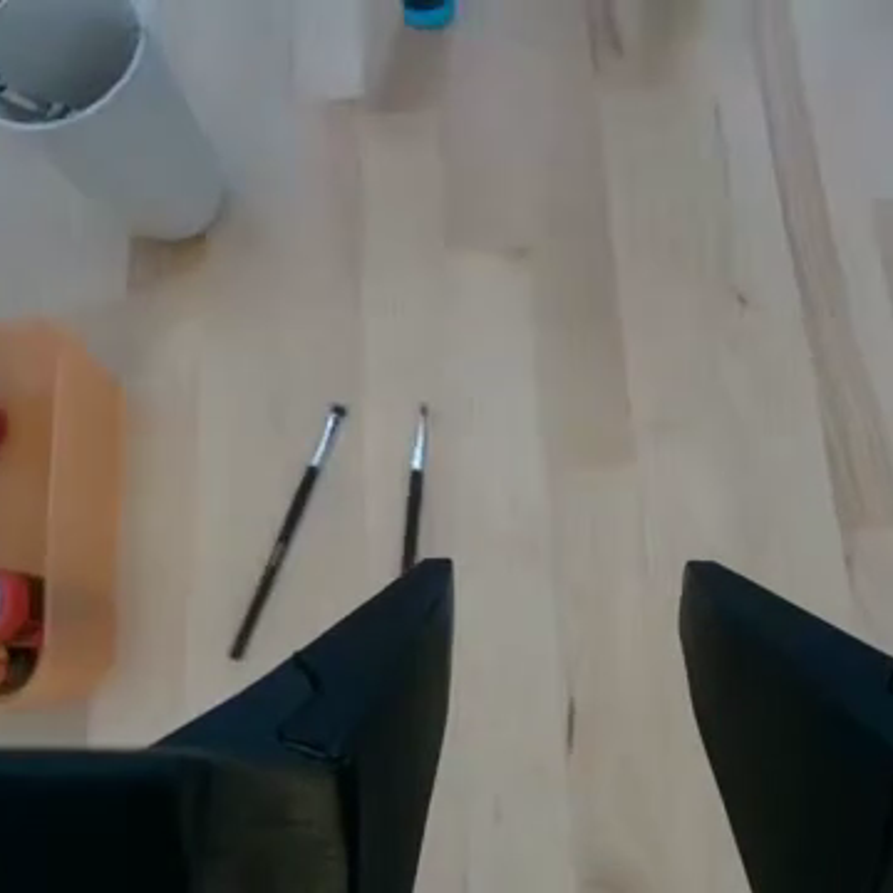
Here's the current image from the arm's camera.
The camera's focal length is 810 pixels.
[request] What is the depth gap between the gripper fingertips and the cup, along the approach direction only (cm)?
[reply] approximately 28.4 centimetres
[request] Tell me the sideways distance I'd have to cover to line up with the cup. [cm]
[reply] left by 18.4 centimetres
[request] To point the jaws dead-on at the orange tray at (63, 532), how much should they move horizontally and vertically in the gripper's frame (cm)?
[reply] left by 20.7 centimetres and down by 10.3 centimetres
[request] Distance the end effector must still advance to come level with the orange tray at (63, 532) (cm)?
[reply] approximately 23.5 centimetres
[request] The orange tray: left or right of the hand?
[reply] left
